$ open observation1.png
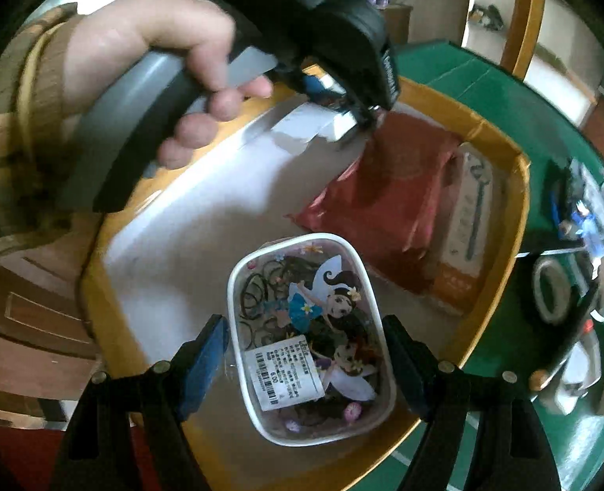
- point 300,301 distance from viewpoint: 10.8 cm
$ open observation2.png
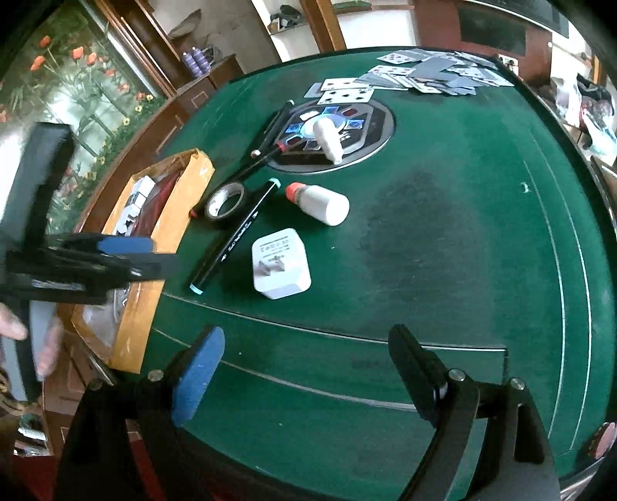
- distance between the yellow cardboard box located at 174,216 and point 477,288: 33.2 cm
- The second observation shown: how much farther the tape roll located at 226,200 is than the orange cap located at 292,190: 5.9 cm
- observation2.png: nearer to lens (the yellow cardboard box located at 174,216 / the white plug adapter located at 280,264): The white plug adapter
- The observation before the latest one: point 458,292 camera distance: 11.8 cm
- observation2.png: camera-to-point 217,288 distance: 23.0 cm
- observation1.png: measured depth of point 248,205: 17.1 cm
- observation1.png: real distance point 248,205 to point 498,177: 20.4 cm
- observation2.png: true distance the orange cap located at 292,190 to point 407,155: 13.5 cm
